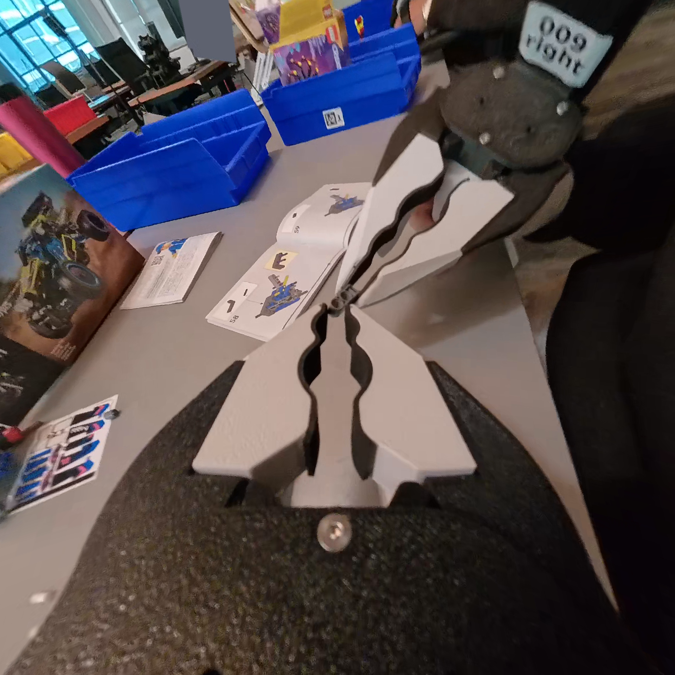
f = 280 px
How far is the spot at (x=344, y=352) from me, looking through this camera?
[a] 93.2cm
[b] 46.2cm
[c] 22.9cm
c
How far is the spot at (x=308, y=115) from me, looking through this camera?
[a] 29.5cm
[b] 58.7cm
b
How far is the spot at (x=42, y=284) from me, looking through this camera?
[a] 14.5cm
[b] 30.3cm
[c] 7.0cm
b
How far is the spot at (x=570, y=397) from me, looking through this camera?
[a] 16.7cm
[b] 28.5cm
a
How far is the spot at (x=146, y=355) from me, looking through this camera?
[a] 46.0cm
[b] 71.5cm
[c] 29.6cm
c
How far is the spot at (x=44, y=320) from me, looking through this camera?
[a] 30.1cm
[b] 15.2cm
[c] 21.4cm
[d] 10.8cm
a
